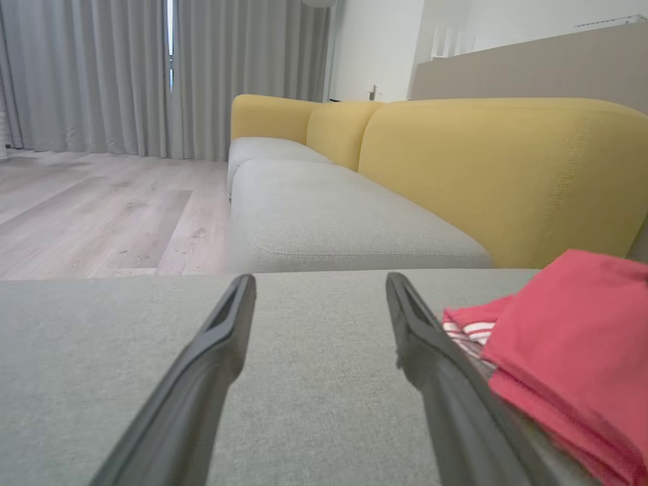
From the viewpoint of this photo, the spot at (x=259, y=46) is 317.6 cm away.
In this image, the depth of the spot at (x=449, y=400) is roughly 6.5 cm.
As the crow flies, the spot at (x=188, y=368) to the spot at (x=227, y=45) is 368.4 cm.
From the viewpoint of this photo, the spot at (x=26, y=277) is 99.8 cm away.
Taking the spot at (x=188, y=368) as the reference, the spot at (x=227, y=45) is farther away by 304.3 cm.
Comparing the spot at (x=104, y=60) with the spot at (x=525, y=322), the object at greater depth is the spot at (x=104, y=60).
